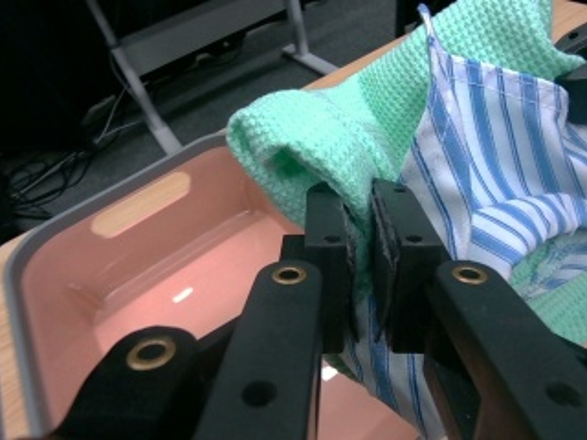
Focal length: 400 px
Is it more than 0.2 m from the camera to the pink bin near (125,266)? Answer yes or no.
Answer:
yes
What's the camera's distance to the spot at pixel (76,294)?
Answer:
0.326 m
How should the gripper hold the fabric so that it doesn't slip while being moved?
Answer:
Pinch it firmly and lift slowly.
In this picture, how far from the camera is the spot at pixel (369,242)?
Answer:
0.102 m
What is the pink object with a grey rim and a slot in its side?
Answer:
It is a plastic bin with a handle hole.
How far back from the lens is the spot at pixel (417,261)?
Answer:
0.078 m
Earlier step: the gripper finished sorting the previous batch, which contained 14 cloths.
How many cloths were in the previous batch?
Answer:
The previous batch contained 14 cloths.
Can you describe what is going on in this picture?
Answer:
A black gripper is holding a mint green textured cloth and a blue and white striped cloth over a pink bin on a wooden surface.
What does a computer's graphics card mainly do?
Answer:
Renders images for display.
